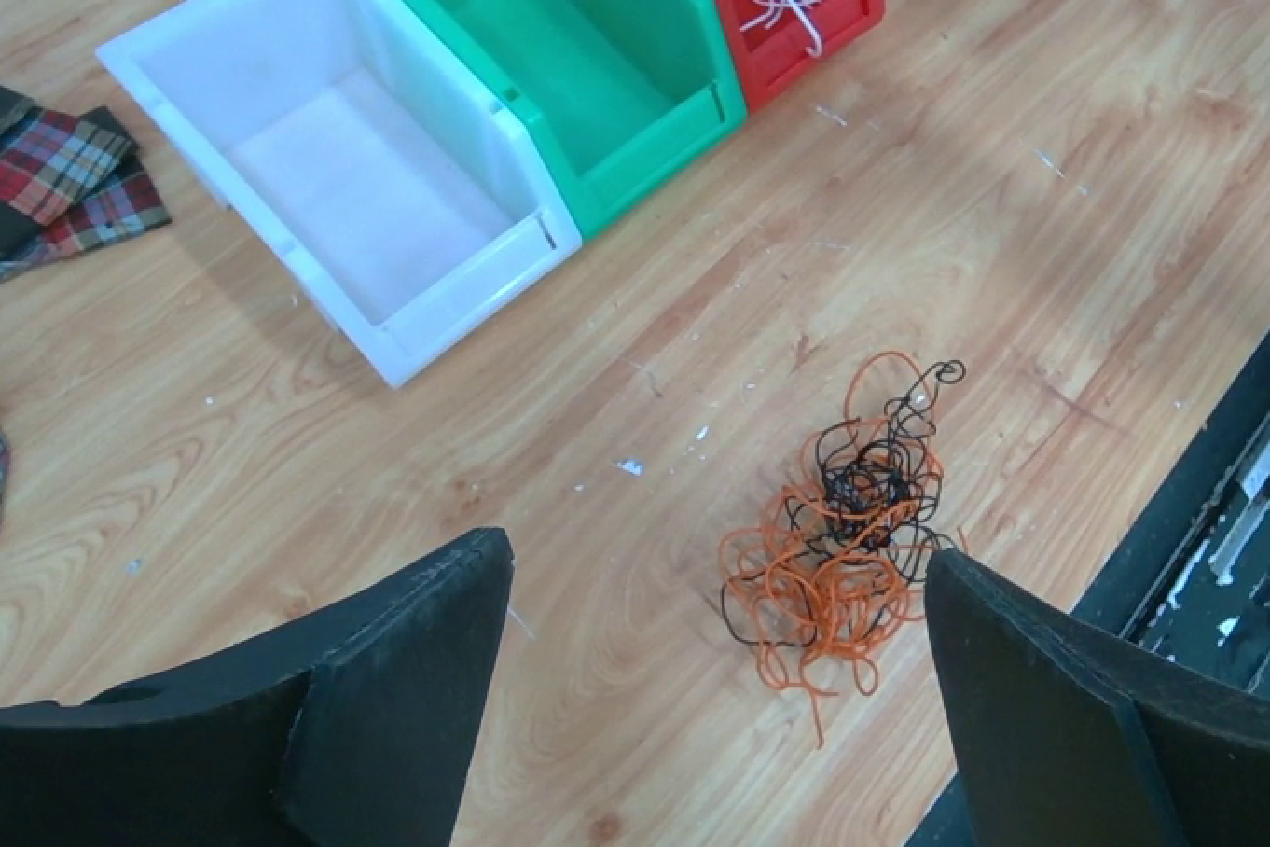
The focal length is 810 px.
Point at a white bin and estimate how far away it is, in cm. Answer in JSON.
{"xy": [340, 131], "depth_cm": 43.3}
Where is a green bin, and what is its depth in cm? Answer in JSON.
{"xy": [608, 69], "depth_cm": 47.1}
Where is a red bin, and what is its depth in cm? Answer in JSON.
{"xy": [773, 41], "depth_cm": 43.6}
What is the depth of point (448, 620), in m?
0.118
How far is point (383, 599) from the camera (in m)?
0.107
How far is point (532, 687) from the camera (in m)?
0.380
